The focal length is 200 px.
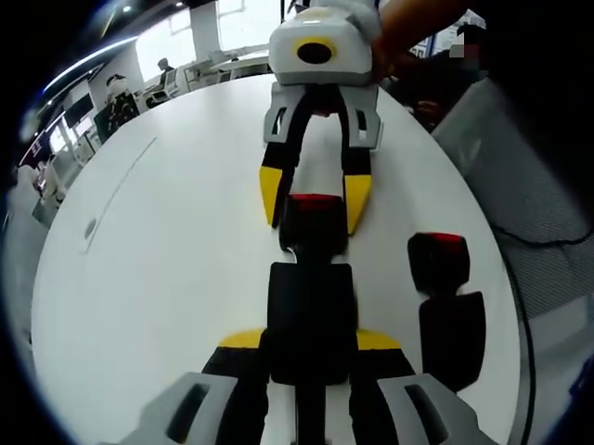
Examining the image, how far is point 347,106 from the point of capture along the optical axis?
0.435 ft

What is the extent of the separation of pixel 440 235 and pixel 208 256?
7.57 inches

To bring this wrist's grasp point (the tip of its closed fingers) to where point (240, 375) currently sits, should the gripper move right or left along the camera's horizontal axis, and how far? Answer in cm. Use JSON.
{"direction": "left", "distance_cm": 2.9}

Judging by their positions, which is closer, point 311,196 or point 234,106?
point 311,196

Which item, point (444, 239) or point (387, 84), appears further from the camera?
point (387, 84)

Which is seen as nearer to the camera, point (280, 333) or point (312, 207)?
point (280, 333)

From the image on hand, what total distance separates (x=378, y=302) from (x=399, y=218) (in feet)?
0.280

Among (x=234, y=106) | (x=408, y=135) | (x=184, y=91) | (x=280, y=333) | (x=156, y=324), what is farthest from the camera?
(x=184, y=91)

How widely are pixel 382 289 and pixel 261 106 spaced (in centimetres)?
37.5

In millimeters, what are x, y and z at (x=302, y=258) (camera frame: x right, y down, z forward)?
(-2, 16, 136)

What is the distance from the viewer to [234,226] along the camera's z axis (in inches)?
6.62

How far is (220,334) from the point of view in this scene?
0.121m

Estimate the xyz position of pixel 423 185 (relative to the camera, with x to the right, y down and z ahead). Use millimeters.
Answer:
(141, -59, 197)

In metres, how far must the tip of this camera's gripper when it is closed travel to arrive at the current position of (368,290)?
0.053

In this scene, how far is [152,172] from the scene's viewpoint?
222 mm

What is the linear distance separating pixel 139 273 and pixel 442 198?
0.339m

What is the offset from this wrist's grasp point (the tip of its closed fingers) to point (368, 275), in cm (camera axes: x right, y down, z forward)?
(4.6, -2.7, 2.9)

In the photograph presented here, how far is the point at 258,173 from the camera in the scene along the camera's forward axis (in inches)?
8.02

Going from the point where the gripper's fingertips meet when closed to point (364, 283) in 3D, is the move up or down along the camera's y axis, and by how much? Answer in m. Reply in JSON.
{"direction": "up", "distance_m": 0.022}

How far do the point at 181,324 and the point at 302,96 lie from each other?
211 millimetres

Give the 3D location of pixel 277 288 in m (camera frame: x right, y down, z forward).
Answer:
(-0.015, 0.029, 0.104)

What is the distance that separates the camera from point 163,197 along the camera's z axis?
0.627 feet

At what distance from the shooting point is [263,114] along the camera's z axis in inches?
11.55

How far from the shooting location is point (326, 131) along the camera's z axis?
0.251m

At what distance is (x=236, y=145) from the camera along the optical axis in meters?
0.239

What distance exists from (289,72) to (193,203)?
15.8cm

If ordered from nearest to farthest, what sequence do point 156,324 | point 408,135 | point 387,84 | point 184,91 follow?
point 156,324, point 408,135, point 387,84, point 184,91
